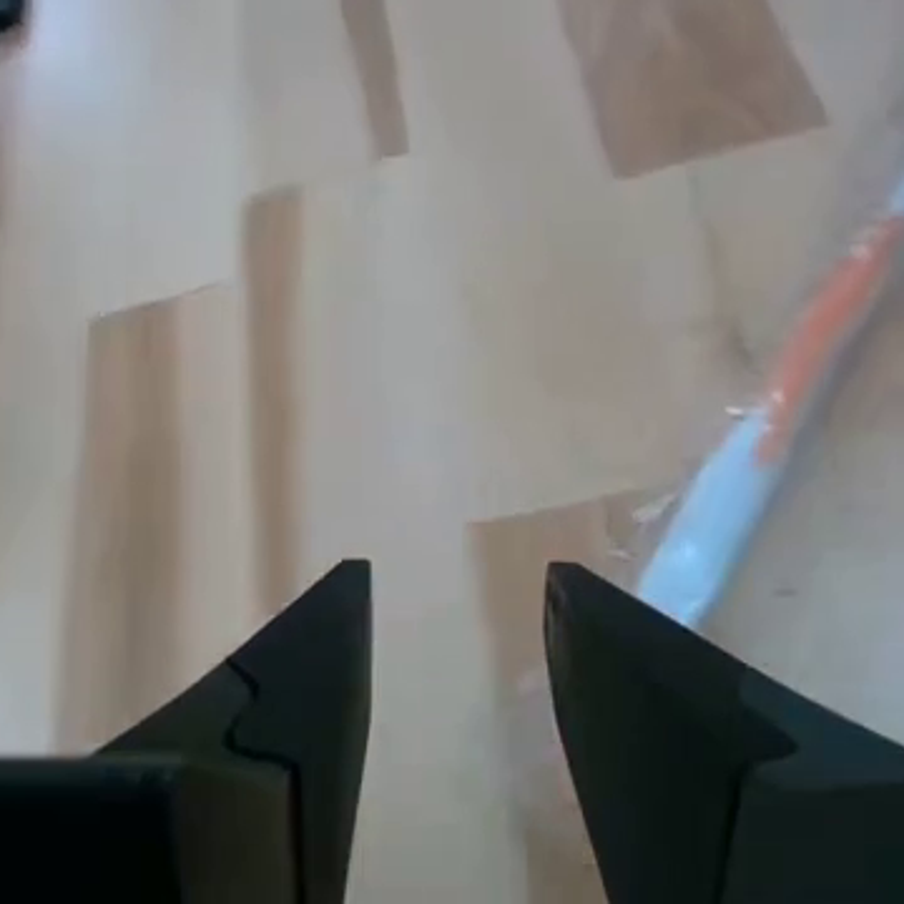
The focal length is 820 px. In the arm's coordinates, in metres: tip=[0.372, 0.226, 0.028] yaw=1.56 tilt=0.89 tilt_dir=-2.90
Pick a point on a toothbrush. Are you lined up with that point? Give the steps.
Toothbrush: at (827, 340)
Spot straight below the gripper: (508, 661)
Error right in the image ≈ 0.063 m
Error up in the image ≈ 0.055 m
Image right, in the arm's axes = (cos(yaw), sin(yaw)) = (cos(1.56), sin(1.56)) = (0.011, 1.000)
Image up, in the arm's axes = (-sin(yaw), cos(yaw)) = (-1.000, 0.011)
Move = error right * image right + error up * image up = 0.063 * (0.011, 1.000) + 0.055 * (-1.000, 0.011) = (-0.054, 0.064) m
Goal = tip + move = (0.372, 0.226) + (-0.054, 0.064) = (0.318, 0.290) m
Distance to move = sqrt((-0.054)^2 + 0.064^2) = 0.084 m
Lined up (within 0.02 m)? 0.084 >= 0.02, so no
